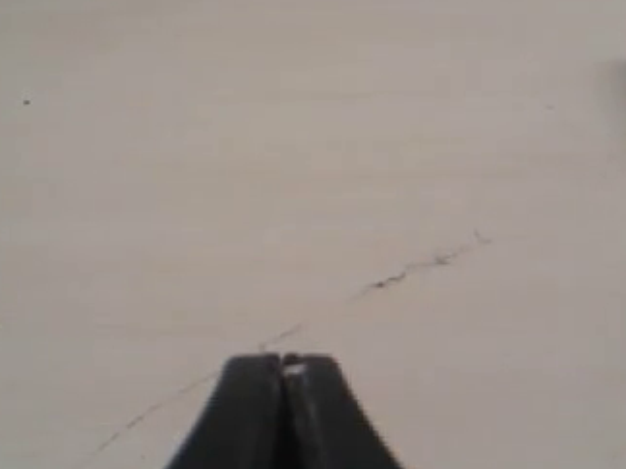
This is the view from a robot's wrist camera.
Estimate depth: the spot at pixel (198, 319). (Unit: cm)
approx. 37.6 cm
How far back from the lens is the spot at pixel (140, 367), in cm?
approx. 35.7 cm
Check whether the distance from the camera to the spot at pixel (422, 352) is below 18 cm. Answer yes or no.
no
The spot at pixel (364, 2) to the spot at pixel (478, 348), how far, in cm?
approx. 29.7 cm
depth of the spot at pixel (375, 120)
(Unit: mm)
approx. 480 mm
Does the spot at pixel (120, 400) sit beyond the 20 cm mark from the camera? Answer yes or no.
yes
